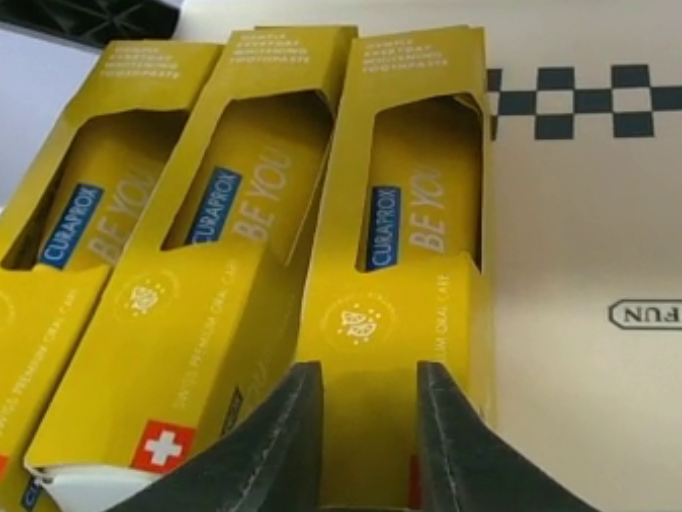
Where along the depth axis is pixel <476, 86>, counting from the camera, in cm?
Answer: about 22.3cm
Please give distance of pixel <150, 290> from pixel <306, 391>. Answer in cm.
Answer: about 6.4cm
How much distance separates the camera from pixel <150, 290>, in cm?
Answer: about 18.1cm
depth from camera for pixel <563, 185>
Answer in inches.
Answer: about 9.2in
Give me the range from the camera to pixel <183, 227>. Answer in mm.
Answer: about 202mm
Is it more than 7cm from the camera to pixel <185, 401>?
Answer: yes
